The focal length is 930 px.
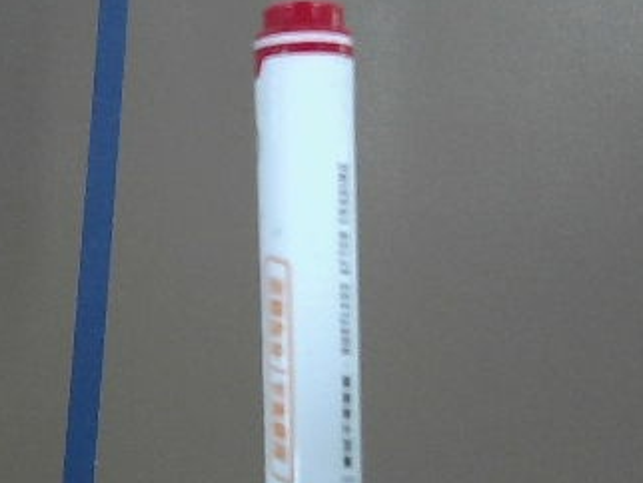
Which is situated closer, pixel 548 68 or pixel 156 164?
pixel 156 164

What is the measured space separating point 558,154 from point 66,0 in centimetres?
19.1

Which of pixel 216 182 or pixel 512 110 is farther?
pixel 512 110

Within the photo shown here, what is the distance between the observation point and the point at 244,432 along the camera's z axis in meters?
0.324

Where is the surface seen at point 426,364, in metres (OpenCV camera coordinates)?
(0.037, 0.044, 0.337)

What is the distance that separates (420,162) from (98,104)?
11.9 centimetres

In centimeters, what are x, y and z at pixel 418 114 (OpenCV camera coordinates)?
(3.6, -4.7, 34.9)

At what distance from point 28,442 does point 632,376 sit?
21.6 centimetres

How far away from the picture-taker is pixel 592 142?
1.170 ft

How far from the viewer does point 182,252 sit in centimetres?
32.7

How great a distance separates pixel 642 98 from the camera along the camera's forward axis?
362 mm

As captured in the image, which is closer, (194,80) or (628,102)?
(194,80)

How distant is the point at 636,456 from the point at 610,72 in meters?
0.143

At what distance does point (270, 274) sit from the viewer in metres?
0.135

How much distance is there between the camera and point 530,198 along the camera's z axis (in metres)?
0.351

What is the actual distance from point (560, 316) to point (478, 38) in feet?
0.355

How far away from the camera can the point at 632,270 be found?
352 millimetres

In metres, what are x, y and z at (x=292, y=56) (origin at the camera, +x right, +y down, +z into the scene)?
(-0.004, -0.026, 0.132)

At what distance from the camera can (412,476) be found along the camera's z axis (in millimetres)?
332

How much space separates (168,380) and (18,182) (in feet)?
0.288

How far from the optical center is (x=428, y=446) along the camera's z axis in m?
0.334
